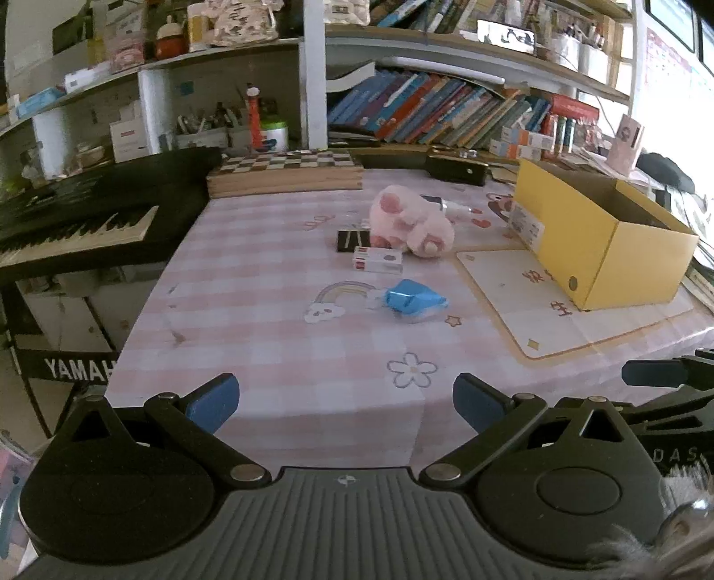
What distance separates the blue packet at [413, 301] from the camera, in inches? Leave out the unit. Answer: 11.8
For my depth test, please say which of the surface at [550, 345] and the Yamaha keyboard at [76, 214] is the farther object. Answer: Yamaha keyboard at [76, 214]
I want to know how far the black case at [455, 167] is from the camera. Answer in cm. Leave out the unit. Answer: 62.6
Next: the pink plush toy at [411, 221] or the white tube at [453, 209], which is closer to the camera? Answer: pink plush toy
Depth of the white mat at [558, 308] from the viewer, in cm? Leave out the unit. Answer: 32.3
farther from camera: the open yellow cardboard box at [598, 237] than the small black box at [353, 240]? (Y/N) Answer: N.
